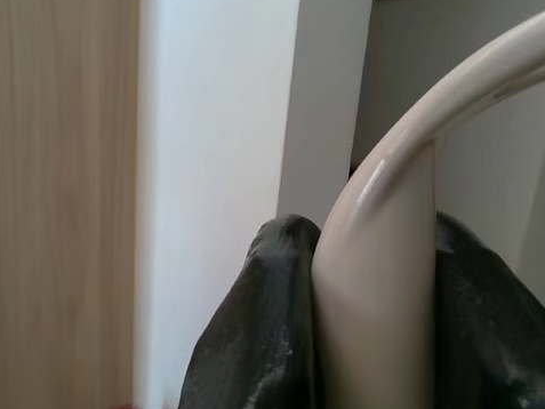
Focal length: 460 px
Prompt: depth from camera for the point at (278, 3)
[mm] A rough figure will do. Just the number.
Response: 593

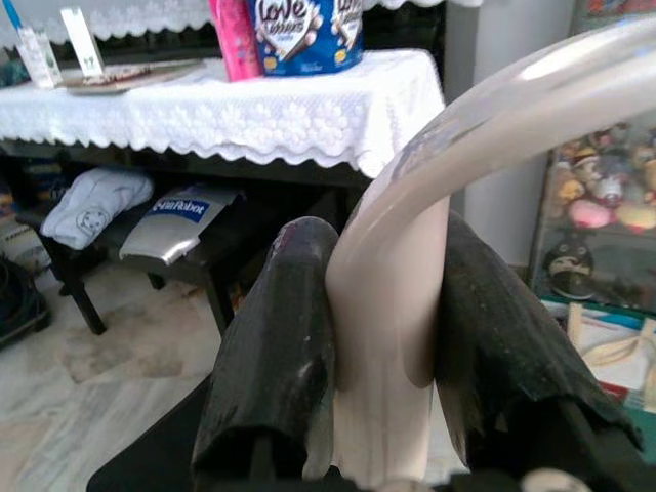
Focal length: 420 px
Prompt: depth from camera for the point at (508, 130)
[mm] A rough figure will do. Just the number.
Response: 67

